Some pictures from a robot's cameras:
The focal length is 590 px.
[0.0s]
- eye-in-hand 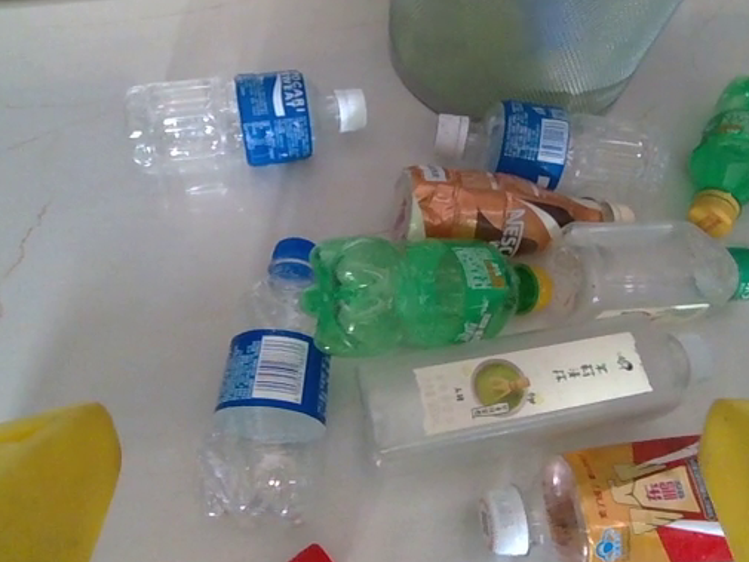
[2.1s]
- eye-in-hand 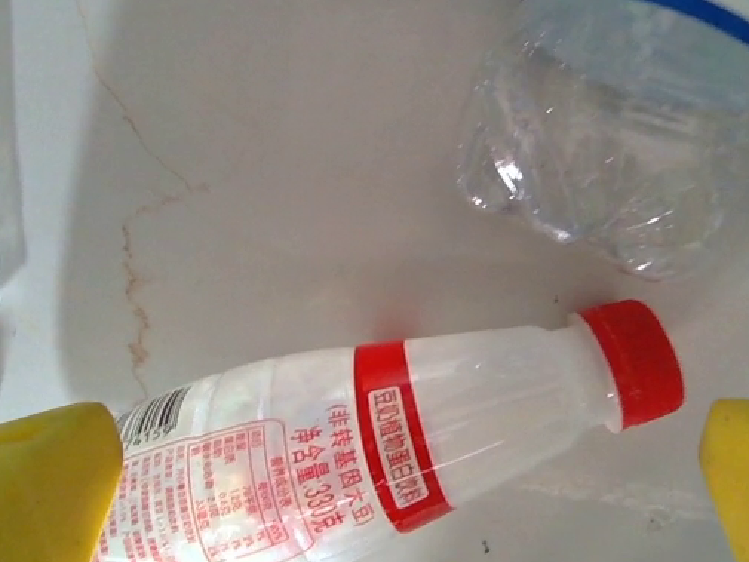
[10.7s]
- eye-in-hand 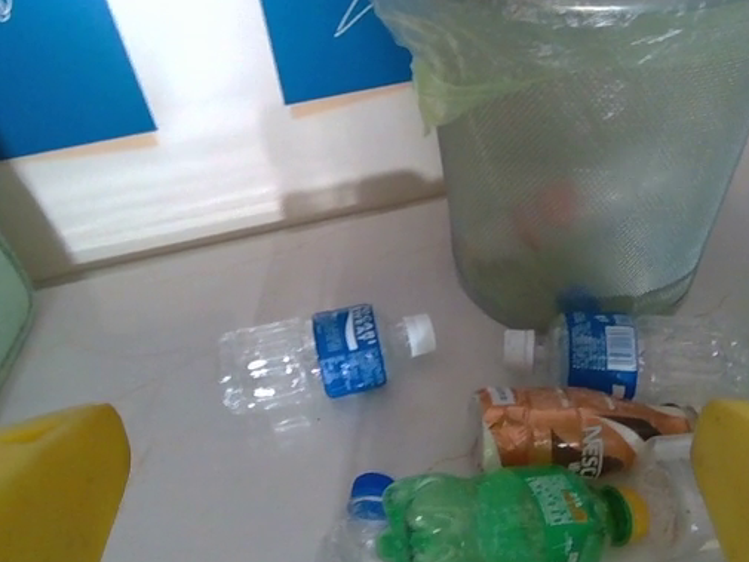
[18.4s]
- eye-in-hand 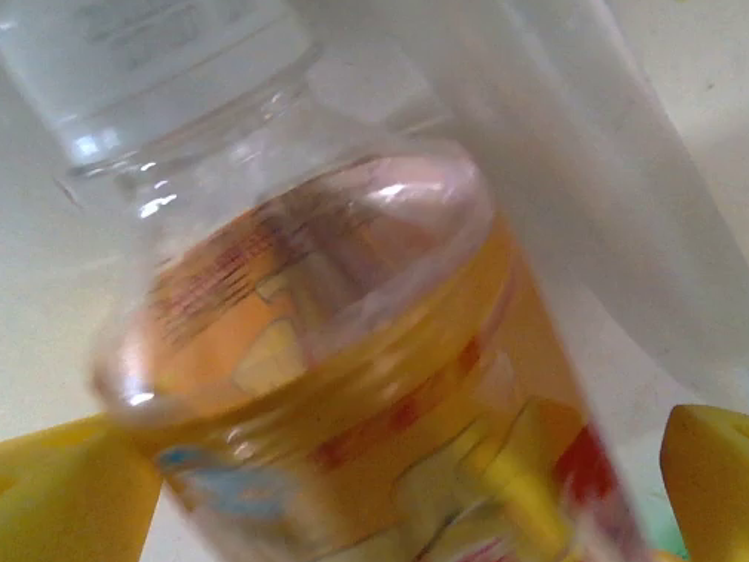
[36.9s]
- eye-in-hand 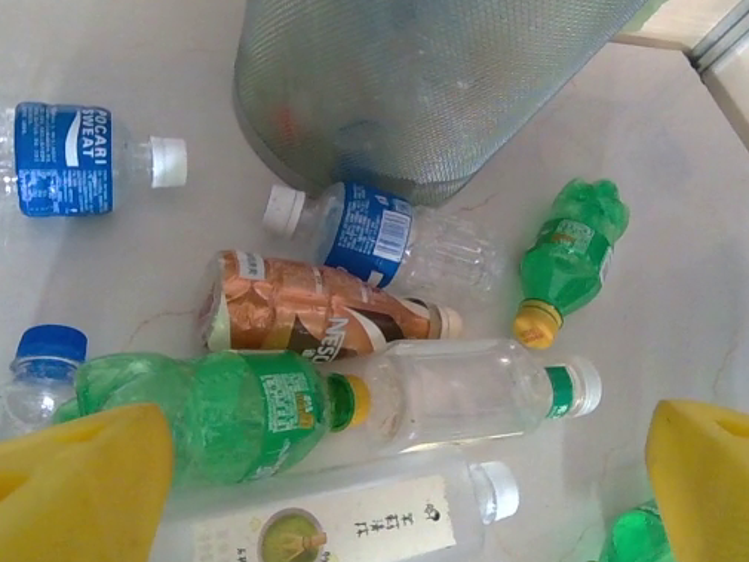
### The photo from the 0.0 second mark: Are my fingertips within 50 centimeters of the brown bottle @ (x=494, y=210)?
yes

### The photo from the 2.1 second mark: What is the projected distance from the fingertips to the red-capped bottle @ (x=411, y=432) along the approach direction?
approximately 2.6 centimeters

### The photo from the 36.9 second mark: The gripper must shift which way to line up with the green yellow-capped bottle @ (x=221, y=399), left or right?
left

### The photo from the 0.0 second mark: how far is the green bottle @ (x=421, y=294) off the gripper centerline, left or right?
right 0.9 centimeters

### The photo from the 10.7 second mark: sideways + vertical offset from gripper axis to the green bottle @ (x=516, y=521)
right 5.6 centimeters / down 18.9 centimeters

